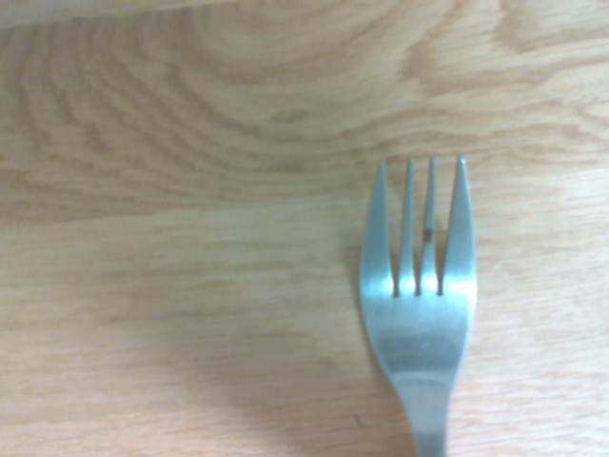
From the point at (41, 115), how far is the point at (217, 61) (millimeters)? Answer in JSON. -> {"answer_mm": 46}
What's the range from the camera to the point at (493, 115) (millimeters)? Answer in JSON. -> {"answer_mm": 144}
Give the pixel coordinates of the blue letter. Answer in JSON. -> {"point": null}
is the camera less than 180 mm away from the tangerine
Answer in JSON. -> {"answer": null}
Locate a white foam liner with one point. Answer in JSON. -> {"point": null}
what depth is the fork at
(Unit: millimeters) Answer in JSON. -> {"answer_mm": 142}
